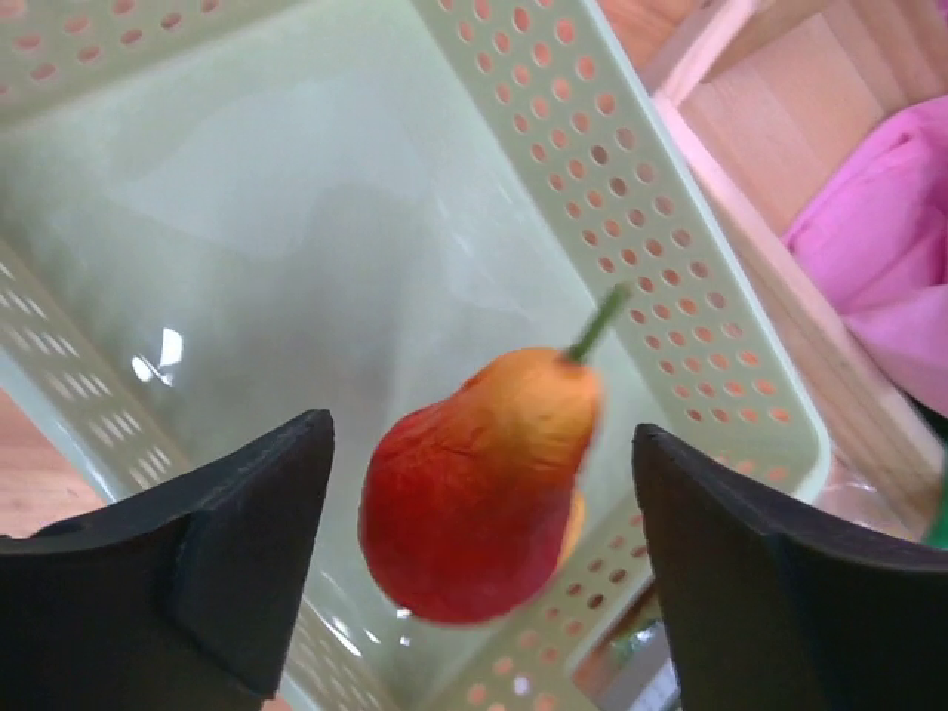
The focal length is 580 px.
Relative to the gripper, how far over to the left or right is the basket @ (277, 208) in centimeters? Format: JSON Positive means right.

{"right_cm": -8.5}

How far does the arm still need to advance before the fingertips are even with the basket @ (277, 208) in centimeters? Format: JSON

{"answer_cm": 11.3}

